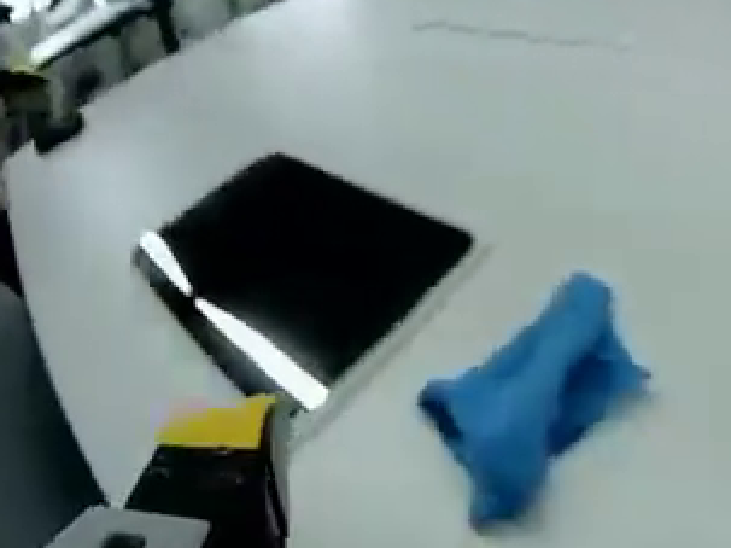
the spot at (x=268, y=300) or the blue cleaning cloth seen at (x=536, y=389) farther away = the spot at (x=268, y=300)
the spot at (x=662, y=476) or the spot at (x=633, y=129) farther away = the spot at (x=633, y=129)
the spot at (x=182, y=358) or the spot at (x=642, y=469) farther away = the spot at (x=182, y=358)
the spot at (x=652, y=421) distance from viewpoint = 0.19 metres
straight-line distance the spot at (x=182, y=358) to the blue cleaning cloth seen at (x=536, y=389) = 0.20 metres
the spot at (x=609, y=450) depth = 0.19 metres
